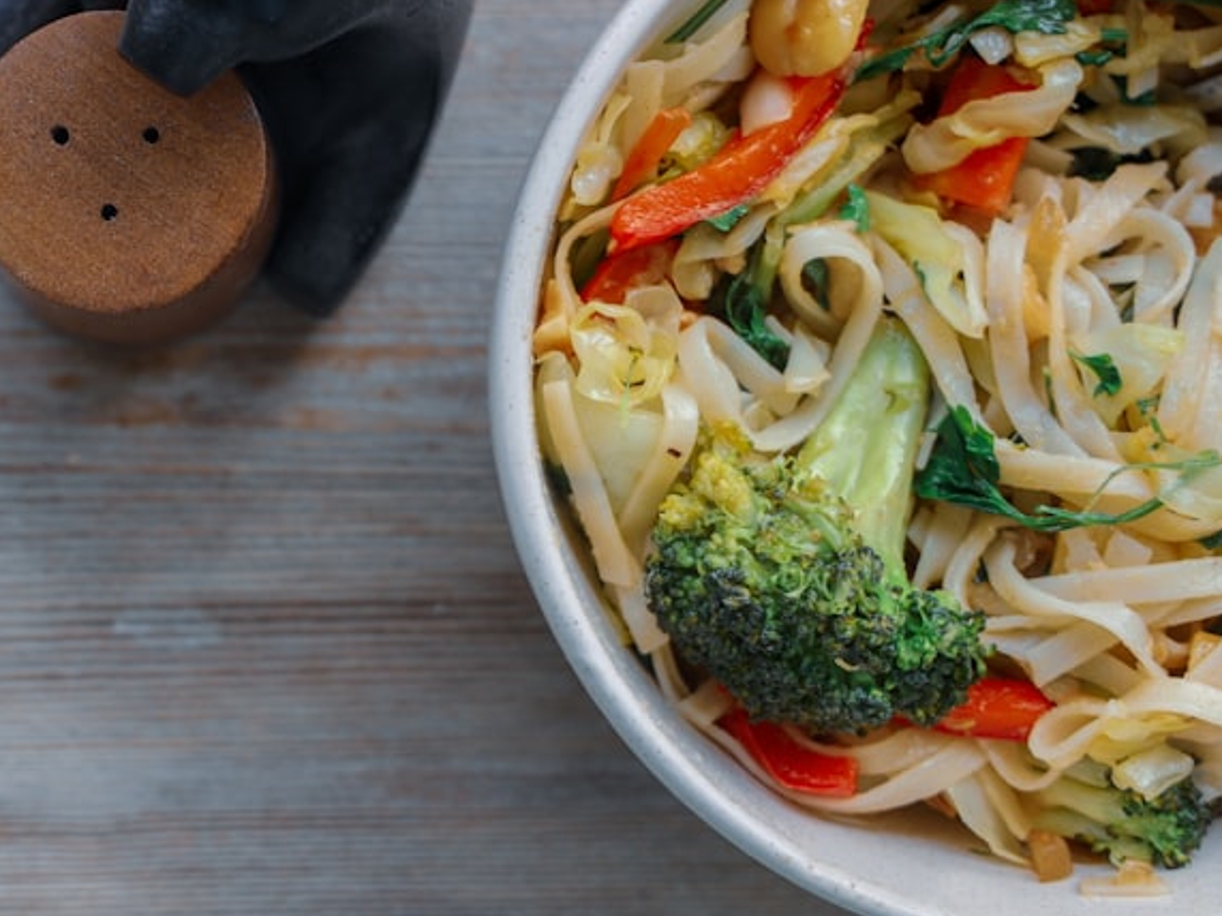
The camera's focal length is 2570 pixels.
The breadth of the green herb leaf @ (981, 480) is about 0.012 m.
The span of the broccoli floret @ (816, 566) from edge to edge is 0.048 m.
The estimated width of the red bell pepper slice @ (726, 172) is 0.009 m.
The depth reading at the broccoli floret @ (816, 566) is 0.357 m.
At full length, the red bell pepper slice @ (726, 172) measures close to 0.040 m.
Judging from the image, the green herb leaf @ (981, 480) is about 0.035 m long.
